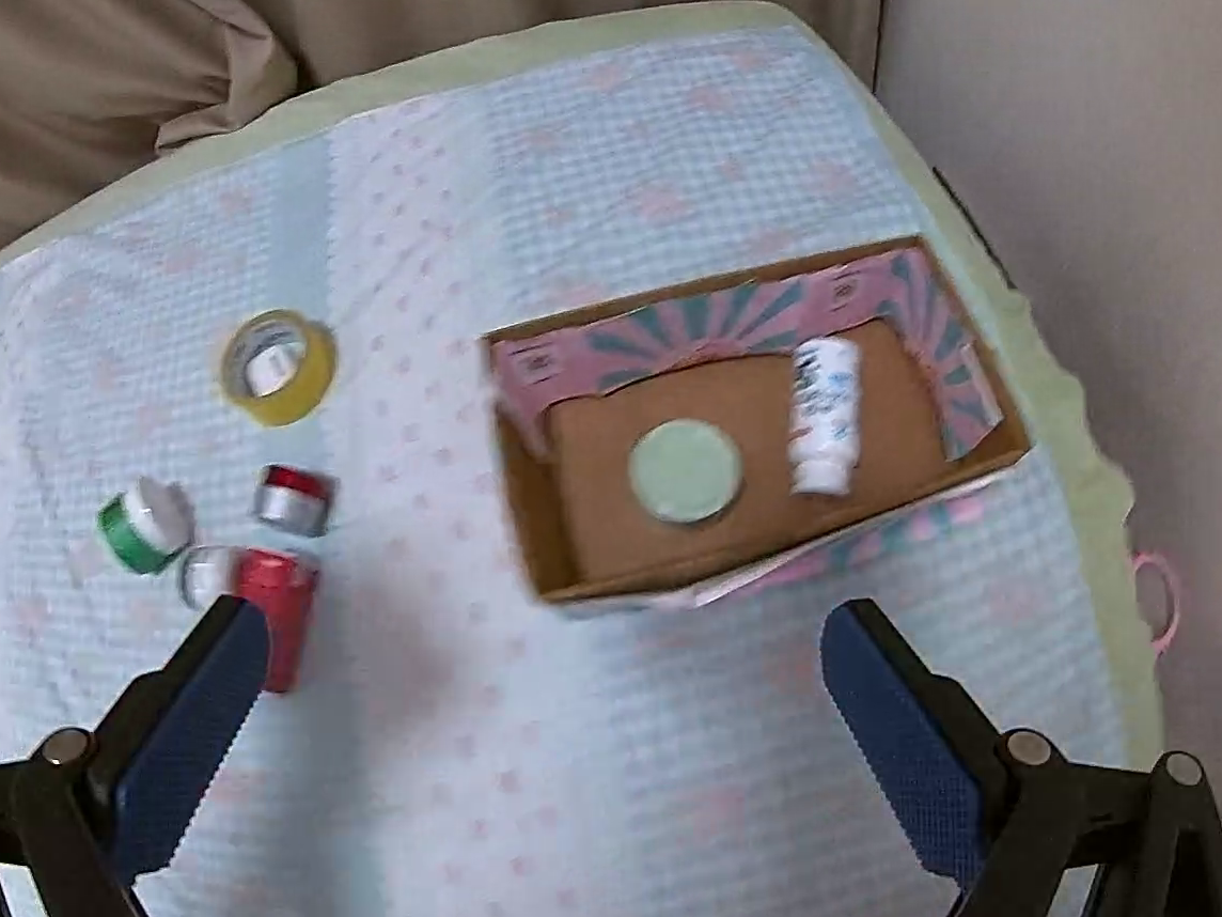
Tell me if the pale green lidded jar would slide into a 16 centimetres opening without touching the sides.
Answer:
Yes.
How far is the white bottle near (826, 415) from the pale green lidded jar near (687, 471)? Don't use digits.
Answer:
Ten centimetres.
